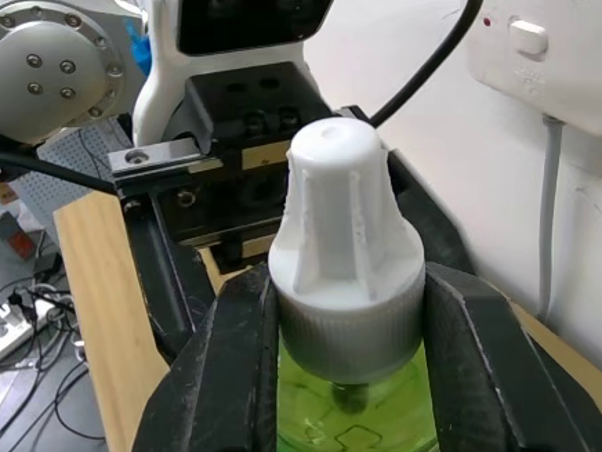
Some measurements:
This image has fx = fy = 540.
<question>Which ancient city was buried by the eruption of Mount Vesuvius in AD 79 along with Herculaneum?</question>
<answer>Pompeii was buried along with Herculaneum by the eruption of Mount Vesuvius in AD 79.</answer>
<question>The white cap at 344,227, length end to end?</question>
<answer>46 mm.</answer>
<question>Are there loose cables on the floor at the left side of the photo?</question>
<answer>Yes, there are</answer>
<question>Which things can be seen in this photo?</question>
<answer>A green bottle with a white cap, black gripper fingers, parts of a robot arm, a wooden surface, a wall switch and some cables are in view.</answer>
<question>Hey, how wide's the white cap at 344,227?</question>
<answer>Looks like 26 mm.</answer>
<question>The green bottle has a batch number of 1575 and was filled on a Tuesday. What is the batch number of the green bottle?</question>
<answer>The green bottle's batch number is 1575.</answer>
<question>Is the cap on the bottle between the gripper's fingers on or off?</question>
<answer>On</answer>
